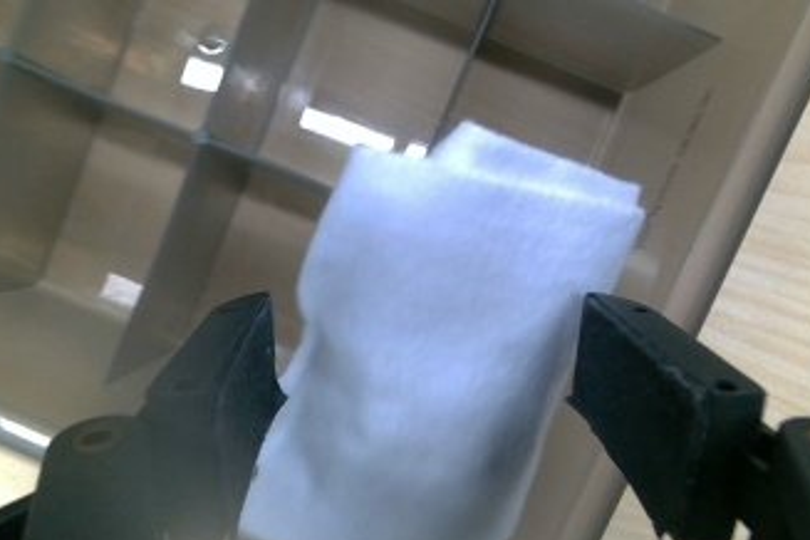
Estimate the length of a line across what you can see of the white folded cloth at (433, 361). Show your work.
Actual size ~ 5.7 cm
Edges: (300, 306), (553, 412)
Size in the image = sqrt((553 - 300)**2 + (412 - 306)**2) = 274 px
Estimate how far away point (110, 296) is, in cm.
19.9
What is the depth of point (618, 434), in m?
0.085
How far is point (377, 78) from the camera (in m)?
0.187
